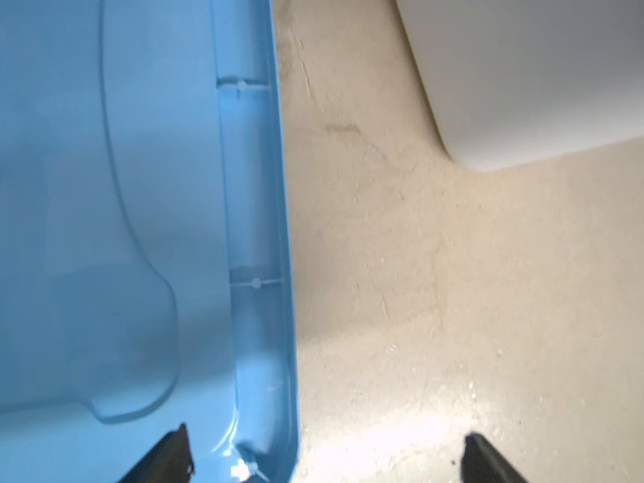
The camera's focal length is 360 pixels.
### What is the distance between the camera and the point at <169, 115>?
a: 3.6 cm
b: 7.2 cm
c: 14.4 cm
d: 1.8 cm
c

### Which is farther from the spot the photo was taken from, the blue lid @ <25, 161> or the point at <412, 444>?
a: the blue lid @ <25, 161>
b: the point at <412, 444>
b

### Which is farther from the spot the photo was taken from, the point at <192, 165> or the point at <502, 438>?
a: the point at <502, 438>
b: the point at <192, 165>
a

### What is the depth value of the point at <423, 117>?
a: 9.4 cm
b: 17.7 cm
b

